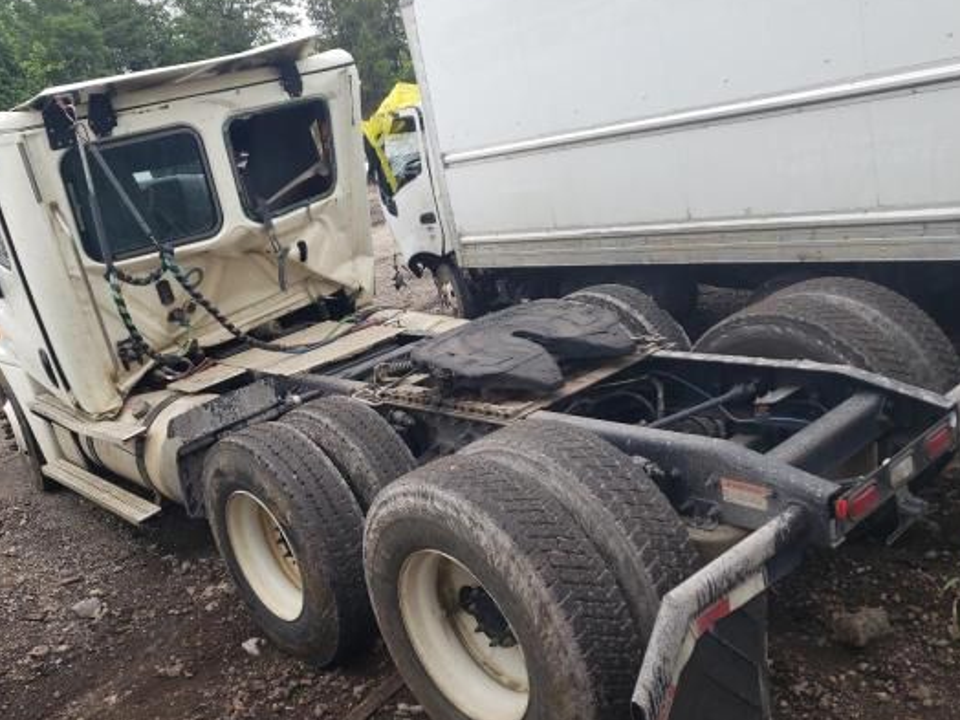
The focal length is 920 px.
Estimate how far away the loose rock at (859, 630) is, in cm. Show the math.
Edges: (833, 627), (892, 627)
Real size ≈ 20.5 cm
Size in pixels = 892 − 833 = 59 px
Depth = focal length × real size ÷ size in pixels = 920 × 20.5 ÷ 59 = 319.7 cm
